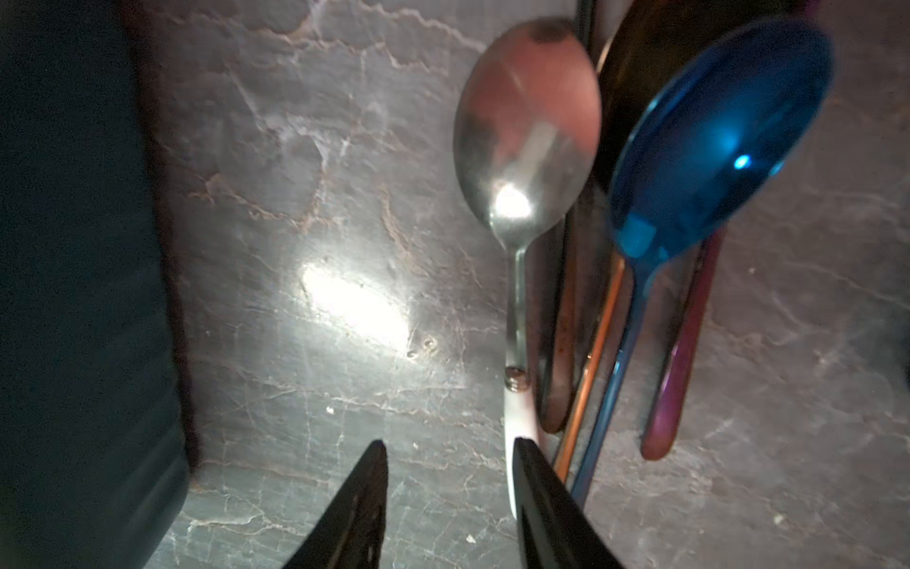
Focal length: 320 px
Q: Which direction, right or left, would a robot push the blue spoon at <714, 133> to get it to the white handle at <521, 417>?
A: left
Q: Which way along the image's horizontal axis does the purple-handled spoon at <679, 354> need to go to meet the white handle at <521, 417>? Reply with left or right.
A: left
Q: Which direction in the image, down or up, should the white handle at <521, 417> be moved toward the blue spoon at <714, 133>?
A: up
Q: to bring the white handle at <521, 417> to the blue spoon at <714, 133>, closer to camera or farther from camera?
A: closer
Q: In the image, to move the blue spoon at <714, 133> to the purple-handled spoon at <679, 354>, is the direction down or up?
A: down
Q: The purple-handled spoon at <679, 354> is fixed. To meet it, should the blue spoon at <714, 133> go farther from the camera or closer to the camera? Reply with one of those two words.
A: farther
